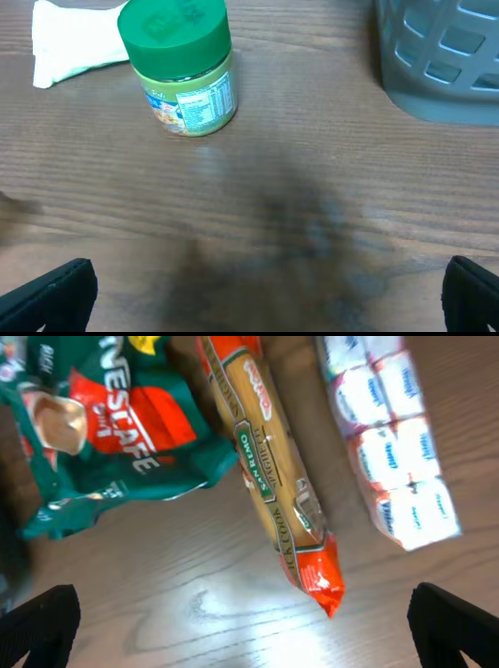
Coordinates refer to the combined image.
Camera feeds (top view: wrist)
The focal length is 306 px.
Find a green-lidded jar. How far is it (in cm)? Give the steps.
Position in the image: (184, 69)
Opposite edges: (135, 70), (230, 62)
Span in pixels = √((230 − 135)² + (70 − 62)²) = 95 px
True span ≈ 6.1 cm
Depth = focal length × true span / span in pixels = 306 × 6.1 / 95 = 19.6 cm
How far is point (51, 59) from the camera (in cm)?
27.4
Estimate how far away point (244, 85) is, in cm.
26.2
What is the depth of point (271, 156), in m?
0.22
